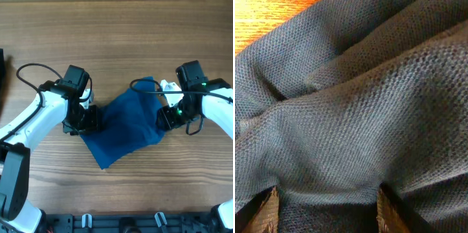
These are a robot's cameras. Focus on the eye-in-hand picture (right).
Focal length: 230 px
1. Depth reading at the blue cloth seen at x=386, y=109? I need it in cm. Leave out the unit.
7.5
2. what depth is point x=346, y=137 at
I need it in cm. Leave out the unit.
7.8
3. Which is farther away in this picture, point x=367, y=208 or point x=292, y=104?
point x=367, y=208
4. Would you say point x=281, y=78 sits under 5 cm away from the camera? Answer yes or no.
No.
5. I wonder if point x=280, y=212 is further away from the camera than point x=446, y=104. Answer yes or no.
Yes.
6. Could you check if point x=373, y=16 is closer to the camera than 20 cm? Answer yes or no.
Yes.
